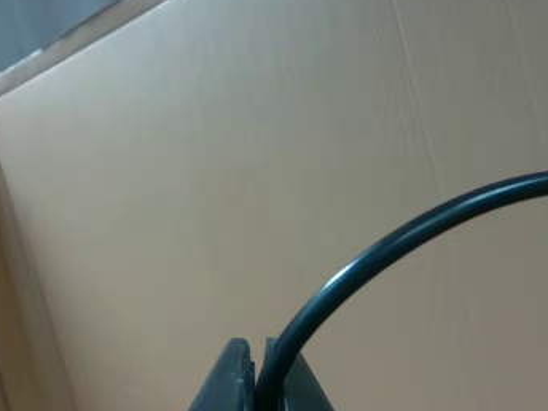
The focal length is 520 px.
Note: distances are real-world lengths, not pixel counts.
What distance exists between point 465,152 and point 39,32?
2.439m

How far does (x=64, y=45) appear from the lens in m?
0.749

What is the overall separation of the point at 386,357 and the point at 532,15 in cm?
36.6

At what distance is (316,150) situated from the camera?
0.565 meters

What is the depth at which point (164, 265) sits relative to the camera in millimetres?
721

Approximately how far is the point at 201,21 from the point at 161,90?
0.107 metres

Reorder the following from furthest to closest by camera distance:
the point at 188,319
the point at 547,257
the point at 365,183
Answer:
the point at 188,319
the point at 365,183
the point at 547,257

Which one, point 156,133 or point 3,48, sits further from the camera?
point 3,48

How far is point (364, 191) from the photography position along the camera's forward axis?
0.546 metres

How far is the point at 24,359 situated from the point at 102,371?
0.482 feet

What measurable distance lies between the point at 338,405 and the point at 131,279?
34.4 cm

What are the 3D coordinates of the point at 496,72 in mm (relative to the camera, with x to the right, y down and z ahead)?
(198, -119, 456)

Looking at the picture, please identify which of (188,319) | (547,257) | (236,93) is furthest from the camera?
(188,319)

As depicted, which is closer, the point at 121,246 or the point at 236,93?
the point at 236,93

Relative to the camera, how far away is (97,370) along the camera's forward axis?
2.782ft

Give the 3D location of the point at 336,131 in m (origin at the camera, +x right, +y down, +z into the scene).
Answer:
(0.067, -0.079, 0.548)

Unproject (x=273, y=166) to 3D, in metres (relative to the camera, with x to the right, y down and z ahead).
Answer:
(-0.001, -0.046, 0.598)

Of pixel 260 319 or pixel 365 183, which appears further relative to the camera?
pixel 260 319

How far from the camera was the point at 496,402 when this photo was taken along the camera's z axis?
51.6cm

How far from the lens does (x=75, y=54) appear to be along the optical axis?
74.2cm

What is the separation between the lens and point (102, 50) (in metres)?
0.712

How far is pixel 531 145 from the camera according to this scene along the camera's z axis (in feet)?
1.487

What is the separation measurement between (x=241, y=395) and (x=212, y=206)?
23.17 inches
